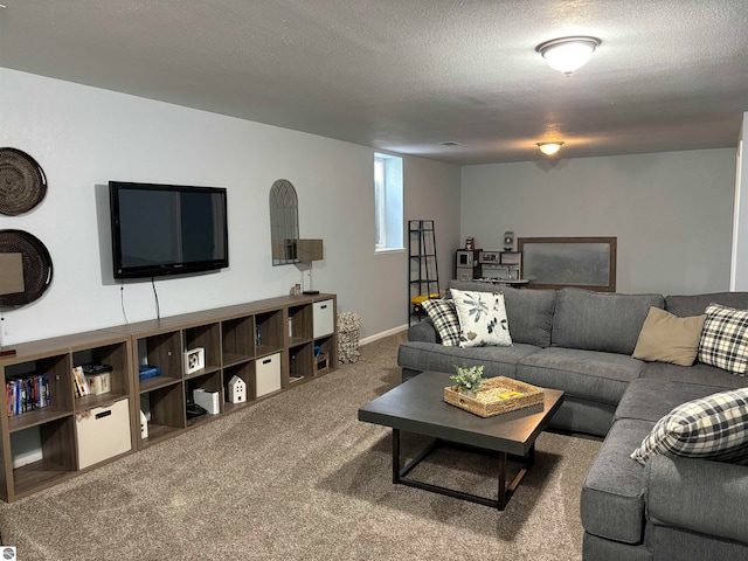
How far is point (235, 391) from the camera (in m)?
4.25
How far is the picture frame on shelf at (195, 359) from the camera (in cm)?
391.6
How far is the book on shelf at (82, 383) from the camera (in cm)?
329.7
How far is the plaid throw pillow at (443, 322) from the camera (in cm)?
427.7
